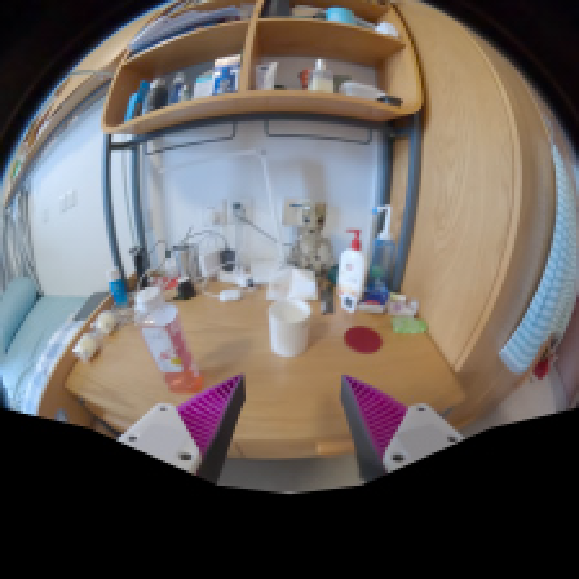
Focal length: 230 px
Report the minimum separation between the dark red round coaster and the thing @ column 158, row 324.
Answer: 11.5 in
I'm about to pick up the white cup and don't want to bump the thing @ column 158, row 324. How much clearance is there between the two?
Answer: 5.7 in
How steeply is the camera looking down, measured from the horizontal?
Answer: 31 deg
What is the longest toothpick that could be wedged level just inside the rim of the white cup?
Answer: 2.8 in
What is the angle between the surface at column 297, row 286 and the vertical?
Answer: 21 deg
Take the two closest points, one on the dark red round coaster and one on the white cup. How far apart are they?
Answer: 3.4 in
